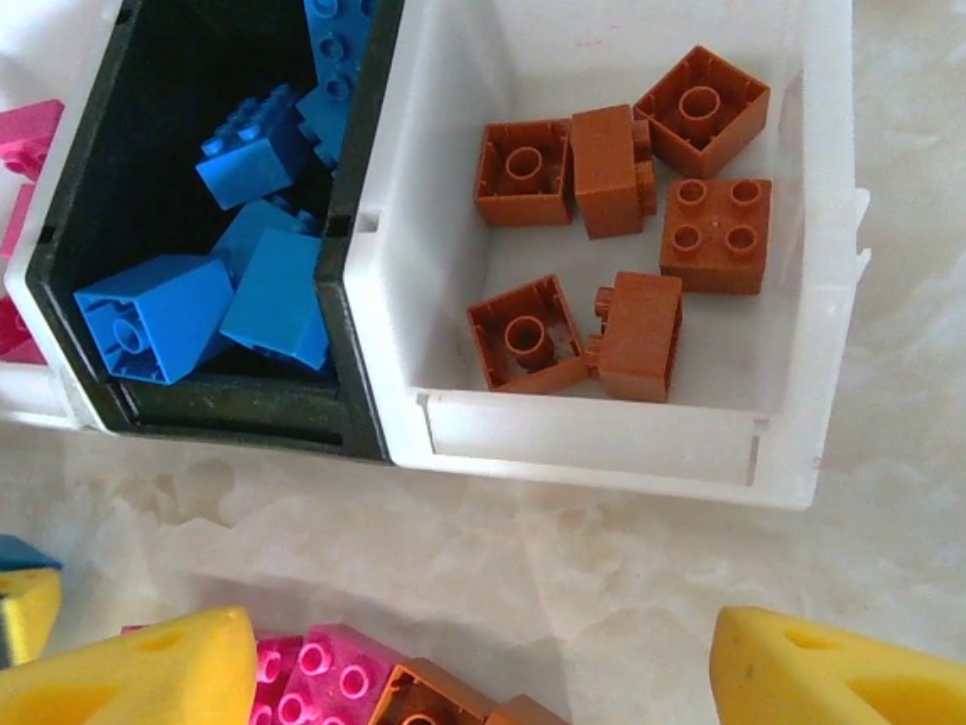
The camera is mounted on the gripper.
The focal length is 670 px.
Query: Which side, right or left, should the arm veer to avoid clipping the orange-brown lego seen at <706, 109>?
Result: Left
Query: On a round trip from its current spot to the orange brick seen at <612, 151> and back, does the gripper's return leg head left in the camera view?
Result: Yes
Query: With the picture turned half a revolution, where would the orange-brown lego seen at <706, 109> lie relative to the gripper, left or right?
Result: Left
